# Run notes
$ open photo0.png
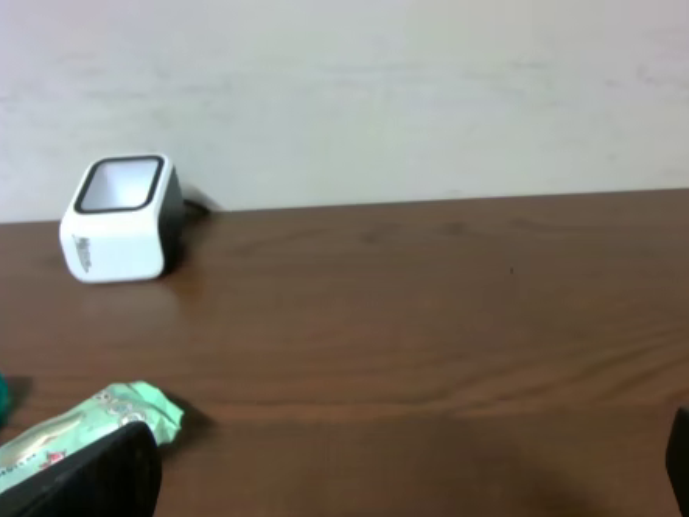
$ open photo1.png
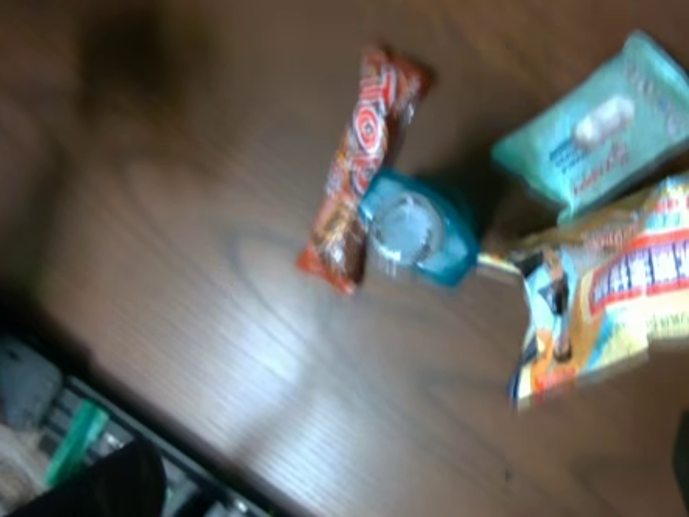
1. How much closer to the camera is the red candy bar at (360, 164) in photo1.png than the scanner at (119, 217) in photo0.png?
2.7 inches
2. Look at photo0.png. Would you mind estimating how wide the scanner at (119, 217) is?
roughly 4.3 inches
